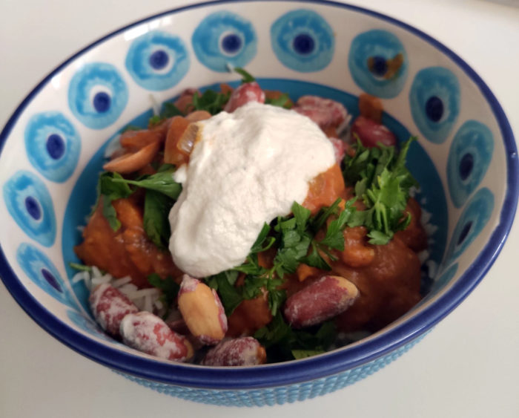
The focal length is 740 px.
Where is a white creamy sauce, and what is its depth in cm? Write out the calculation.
Position in the image: (242, 183)
Edges: (175, 263), (299, 114)
Size in pixels = √((299 - 175)² + (263 - 114)²) = 194 px
True size ≈ 5.3 cm
Depth = focal length · true size / size in pixels = 740 · 5.3 / 194 = 20.2 cm
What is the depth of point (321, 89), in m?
0.26
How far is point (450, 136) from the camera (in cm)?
21.9
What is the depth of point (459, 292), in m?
0.17
